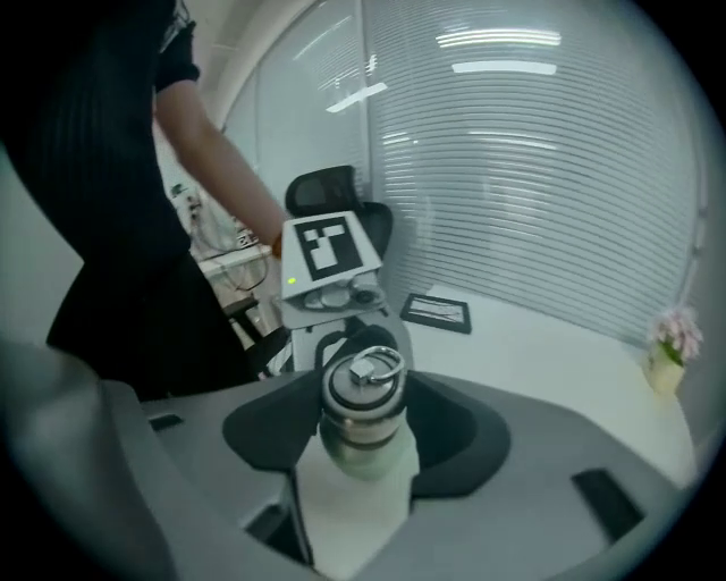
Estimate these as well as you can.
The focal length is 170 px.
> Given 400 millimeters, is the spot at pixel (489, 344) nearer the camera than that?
Yep
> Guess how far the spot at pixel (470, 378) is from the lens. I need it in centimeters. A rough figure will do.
Close to 23 centimeters.
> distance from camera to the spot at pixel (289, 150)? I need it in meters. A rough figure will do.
It's about 0.72 meters away.
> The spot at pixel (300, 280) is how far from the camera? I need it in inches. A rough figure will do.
I'd estimate 5 inches.
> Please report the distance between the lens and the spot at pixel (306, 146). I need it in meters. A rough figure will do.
0.64 meters, roughly.
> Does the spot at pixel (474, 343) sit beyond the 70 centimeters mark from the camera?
Nope
